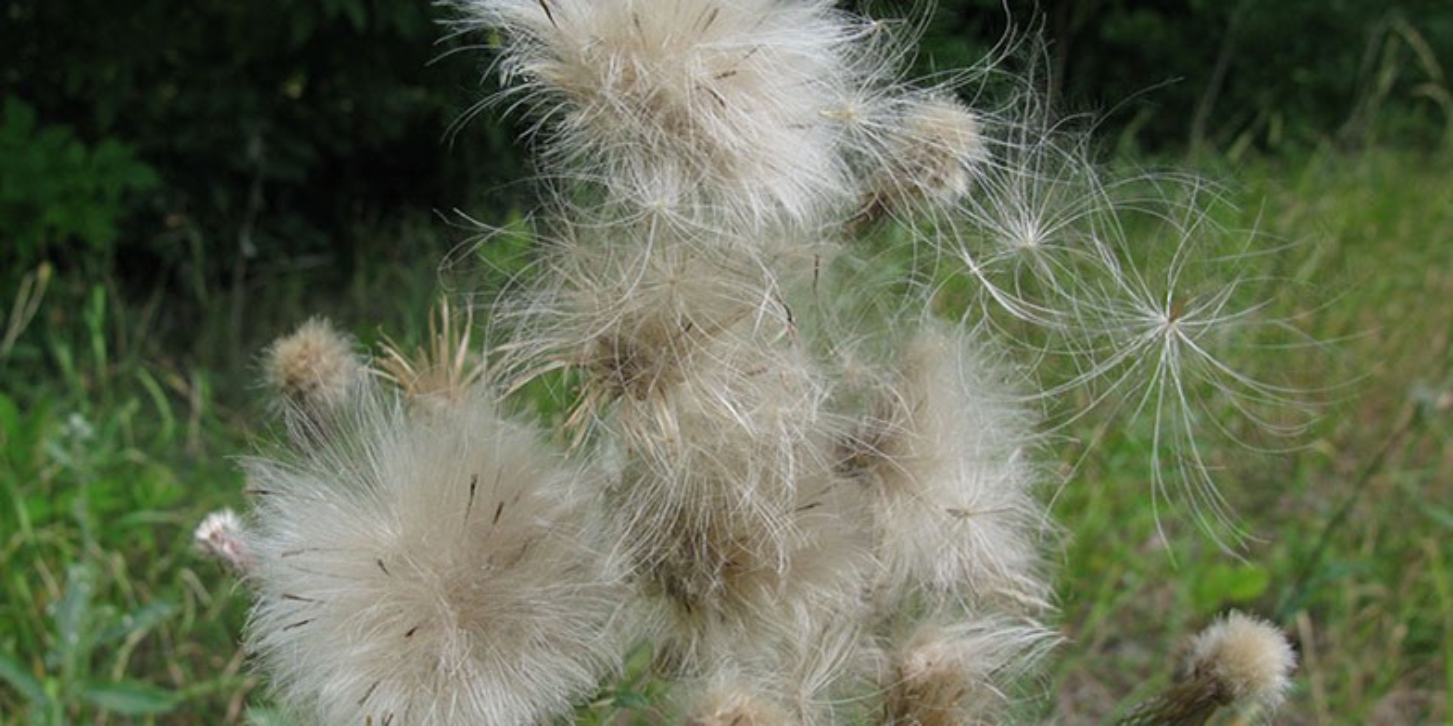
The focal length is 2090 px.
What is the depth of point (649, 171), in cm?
26.5
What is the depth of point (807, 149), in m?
0.274
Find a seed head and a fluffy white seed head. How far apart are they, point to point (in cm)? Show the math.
Seed head: at (314, 367), depth ~ 29.3 cm
Fluffy white seed head: at (636, 313), depth ~ 26.8 cm
Difference in the image plane ~ 4.7 cm
Depth difference = 29.3 - 26.8 = 2.5 cm
Distance = sqrt(difference in the image plane**2 + depth difference**2) = sqrt(4.7**2 + 2.5**2) = 5.3 cm
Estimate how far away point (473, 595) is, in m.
0.270
